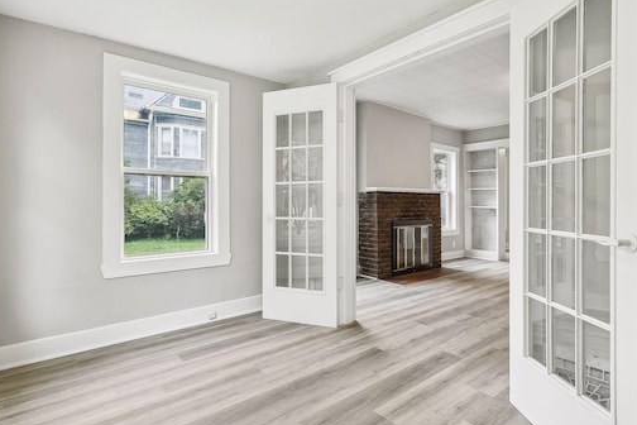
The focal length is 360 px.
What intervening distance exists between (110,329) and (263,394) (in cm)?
158

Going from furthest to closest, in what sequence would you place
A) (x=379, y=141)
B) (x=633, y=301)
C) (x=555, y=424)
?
1. (x=379, y=141)
2. (x=555, y=424)
3. (x=633, y=301)

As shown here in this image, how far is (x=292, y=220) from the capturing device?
11.5 ft

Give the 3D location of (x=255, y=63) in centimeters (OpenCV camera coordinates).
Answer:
(-59, -142, 340)

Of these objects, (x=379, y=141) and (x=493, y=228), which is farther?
(x=493, y=228)

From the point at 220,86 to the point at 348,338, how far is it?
8.62 ft

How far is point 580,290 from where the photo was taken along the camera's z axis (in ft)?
4.75

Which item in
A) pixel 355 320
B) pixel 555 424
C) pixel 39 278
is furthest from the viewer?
pixel 355 320

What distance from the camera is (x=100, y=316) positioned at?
9.72 feet

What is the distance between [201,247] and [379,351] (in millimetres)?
1964

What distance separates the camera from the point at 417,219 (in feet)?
19.7

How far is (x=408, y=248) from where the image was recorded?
5.81m

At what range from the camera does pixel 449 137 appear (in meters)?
7.01

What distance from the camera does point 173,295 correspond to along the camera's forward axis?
10.9 feet

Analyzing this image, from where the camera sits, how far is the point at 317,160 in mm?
3363

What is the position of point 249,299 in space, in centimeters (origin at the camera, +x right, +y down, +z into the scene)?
(-70, 89, 377)

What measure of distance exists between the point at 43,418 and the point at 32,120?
1.96 meters

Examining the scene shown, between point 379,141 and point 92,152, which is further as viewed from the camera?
point 379,141

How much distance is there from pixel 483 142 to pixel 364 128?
2954mm

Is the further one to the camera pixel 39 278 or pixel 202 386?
pixel 39 278

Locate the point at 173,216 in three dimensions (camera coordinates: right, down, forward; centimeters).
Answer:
(-135, 4, 344)

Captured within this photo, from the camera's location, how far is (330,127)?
3.24 metres

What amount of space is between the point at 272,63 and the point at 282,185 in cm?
116
